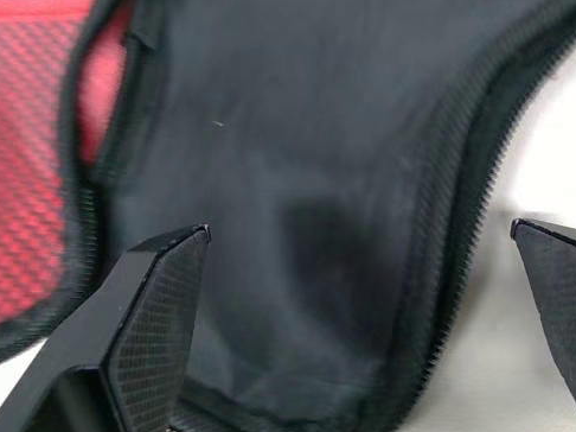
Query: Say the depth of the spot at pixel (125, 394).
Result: The camera is separated from the spot at pixel (125, 394) by 66 mm.
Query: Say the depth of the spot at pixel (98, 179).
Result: The camera is separated from the spot at pixel (98, 179) by 148 mm.
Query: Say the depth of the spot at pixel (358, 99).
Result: The camera is separated from the spot at pixel (358, 99) by 122 mm.
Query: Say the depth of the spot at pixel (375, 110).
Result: The camera is separated from the spot at pixel (375, 110) by 119 mm.
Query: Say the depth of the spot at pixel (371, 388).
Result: The camera is separated from the spot at pixel (371, 388) by 104 mm.
